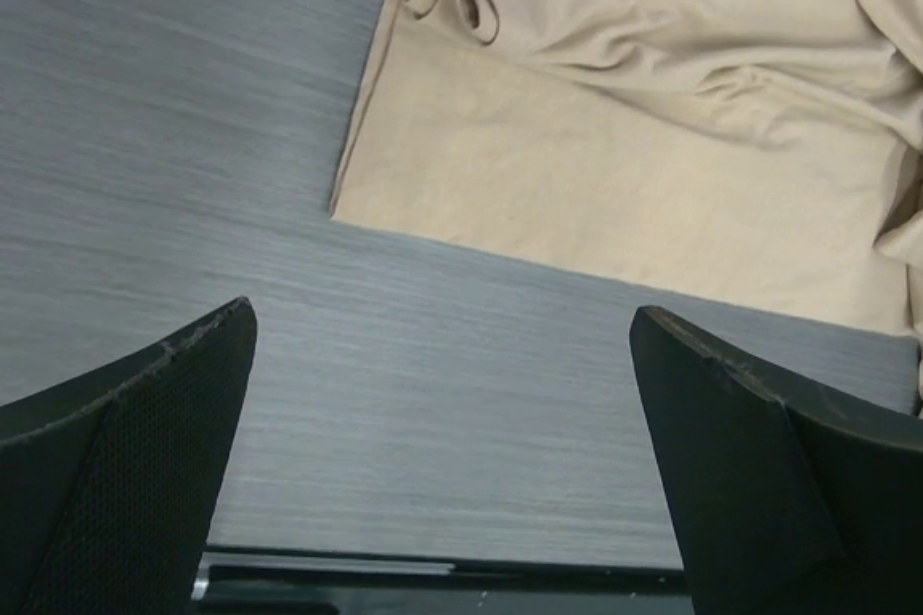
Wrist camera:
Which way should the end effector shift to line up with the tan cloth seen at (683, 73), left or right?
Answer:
Right.
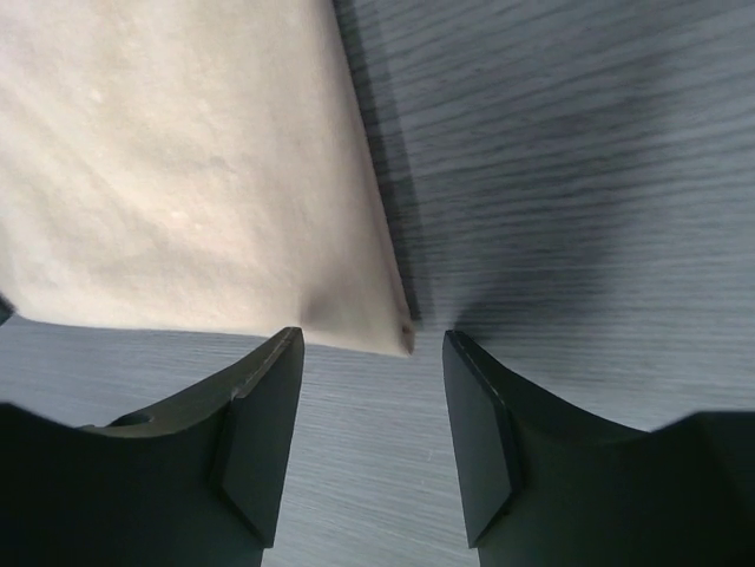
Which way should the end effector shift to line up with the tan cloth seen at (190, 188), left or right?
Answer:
Left.
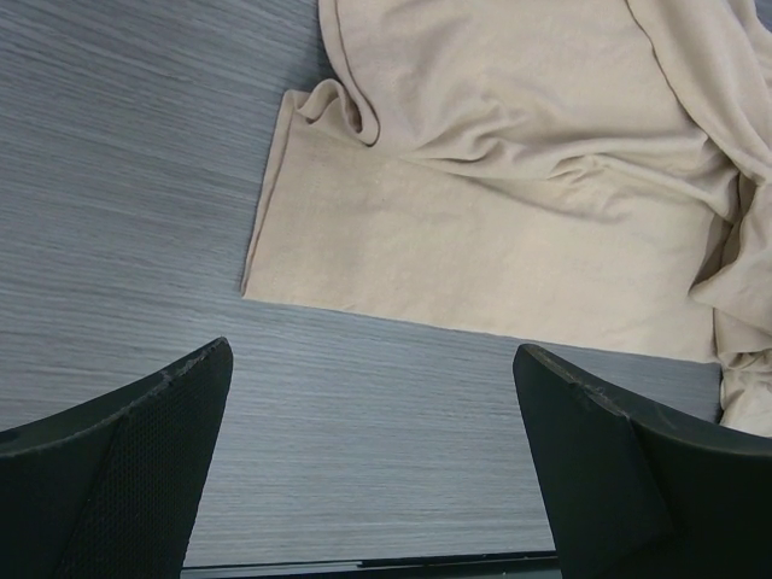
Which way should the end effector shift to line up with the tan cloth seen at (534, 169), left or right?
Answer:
Right.
